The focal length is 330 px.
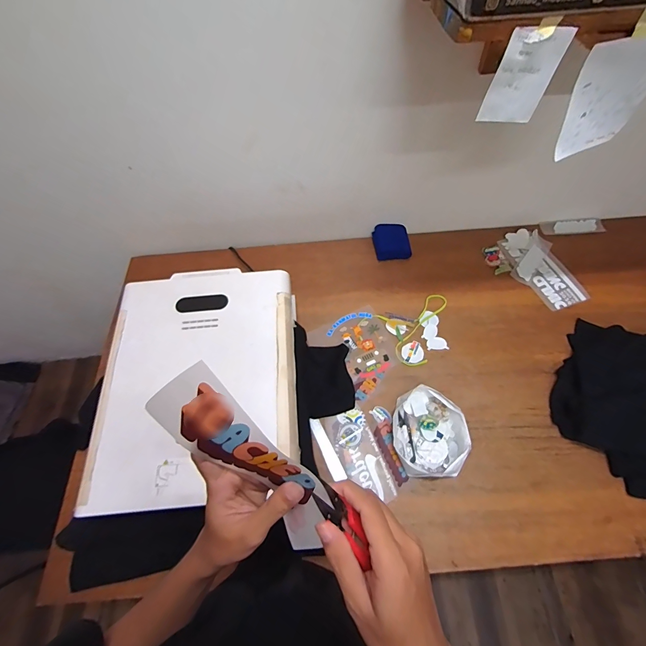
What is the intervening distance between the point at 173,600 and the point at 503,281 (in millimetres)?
1052

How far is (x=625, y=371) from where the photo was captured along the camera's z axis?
81.3 cm

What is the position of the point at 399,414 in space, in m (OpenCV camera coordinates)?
(0.190, 0.228, 0.819)

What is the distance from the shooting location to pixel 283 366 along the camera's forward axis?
0.707m

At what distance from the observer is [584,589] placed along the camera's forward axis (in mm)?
1237

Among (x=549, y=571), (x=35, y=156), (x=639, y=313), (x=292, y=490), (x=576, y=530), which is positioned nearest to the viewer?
(x=292, y=490)

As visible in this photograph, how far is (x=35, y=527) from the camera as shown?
3.039ft

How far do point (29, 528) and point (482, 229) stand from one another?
1.620 metres

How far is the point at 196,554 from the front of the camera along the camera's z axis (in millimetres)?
312

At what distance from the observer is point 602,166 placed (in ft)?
3.275

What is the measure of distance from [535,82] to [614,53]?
0.304 feet

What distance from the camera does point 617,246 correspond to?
3.485ft

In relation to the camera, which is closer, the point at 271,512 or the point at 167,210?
the point at 271,512

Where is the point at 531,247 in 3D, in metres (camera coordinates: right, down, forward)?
(0.668, -0.241, 1.062)

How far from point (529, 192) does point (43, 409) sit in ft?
7.699

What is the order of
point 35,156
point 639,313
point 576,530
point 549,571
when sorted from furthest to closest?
point 549,571
point 35,156
point 639,313
point 576,530

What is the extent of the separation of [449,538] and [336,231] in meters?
0.885

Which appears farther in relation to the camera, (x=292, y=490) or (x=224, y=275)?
(x=224, y=275)

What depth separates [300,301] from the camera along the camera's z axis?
990mm

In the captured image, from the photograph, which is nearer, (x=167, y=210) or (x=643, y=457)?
(x=643, y=457)

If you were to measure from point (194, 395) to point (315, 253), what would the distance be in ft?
2.971

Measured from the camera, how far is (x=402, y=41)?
0.739 m

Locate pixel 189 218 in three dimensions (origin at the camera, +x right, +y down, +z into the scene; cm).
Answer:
(-40.8, -31.8, 101.2)
